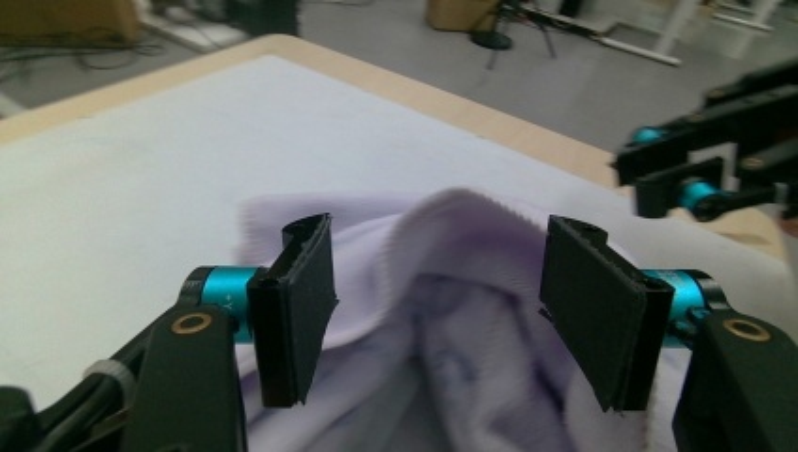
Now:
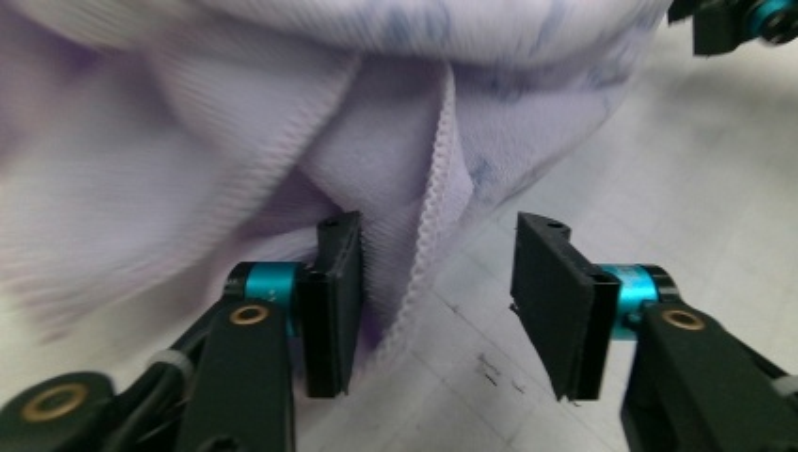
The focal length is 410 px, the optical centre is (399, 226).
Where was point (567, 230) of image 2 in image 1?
on the gripper
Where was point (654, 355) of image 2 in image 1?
on the gripper
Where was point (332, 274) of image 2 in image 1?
on the gripper
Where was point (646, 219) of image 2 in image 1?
out of view
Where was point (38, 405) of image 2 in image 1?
on the gripper
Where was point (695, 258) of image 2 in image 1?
out of view
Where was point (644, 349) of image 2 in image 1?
on the gripper
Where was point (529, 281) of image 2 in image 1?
on the gripper
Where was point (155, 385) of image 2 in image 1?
on the gripper
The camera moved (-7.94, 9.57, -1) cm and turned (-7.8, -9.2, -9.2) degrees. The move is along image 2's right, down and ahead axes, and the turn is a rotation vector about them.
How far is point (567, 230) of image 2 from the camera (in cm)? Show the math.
Match in image 1: it moves with the camera, so can't triangulate
Estimated depth ~ 9.5 cm
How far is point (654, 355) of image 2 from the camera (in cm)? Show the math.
Match in image 1: it moves with the camera, so can't triangulate
Estimated depth ~ 6.5 cm
